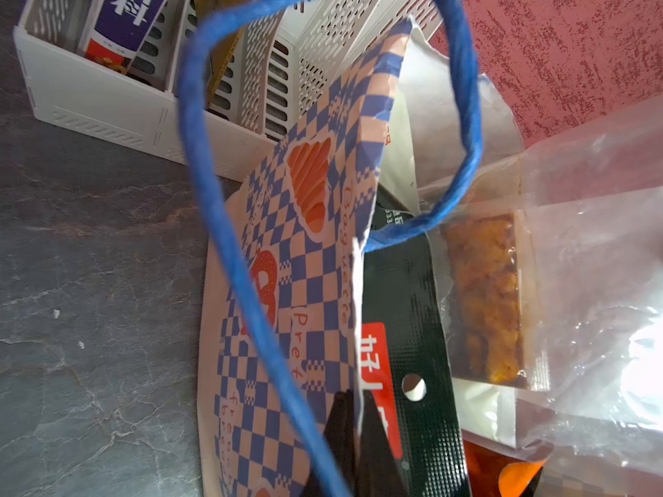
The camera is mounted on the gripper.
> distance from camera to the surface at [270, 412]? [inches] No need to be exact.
6 inches
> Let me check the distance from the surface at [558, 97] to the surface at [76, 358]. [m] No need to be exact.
0.85 meters
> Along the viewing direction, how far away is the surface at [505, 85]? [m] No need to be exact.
0.53 meters
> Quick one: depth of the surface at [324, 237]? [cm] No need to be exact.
13 centimeters
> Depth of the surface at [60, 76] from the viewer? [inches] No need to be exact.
9 inches
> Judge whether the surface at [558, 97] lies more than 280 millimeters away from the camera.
Yes
